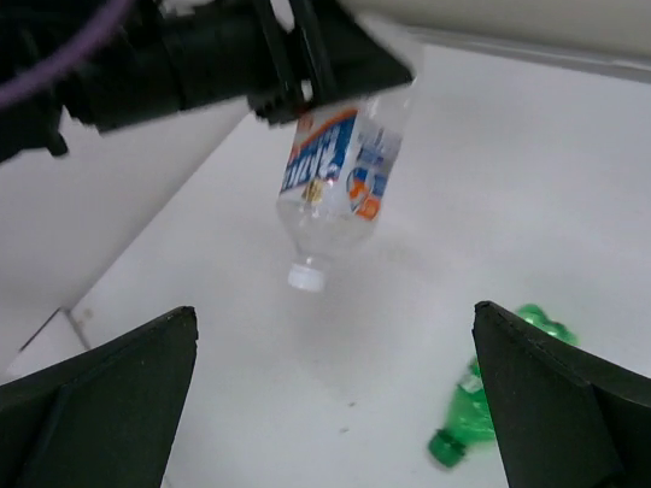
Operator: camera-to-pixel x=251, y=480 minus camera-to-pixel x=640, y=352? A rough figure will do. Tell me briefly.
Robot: by 112 mm
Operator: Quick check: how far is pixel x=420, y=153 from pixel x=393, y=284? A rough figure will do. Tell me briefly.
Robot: I get 194 mm.
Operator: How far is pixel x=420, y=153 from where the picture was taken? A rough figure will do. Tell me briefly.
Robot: About 630 mm from the camera.
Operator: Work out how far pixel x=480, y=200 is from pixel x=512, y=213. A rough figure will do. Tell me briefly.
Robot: I'd say 44 mm.
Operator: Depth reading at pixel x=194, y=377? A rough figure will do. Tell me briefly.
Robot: 612 mm from the camera.
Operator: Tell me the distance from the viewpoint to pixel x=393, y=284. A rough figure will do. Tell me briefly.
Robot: Estimated at 543 mm.
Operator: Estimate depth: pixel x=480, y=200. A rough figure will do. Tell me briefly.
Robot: Roughly 547 mm.
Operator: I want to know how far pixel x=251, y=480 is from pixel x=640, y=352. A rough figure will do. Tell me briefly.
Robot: 398 mm or so.
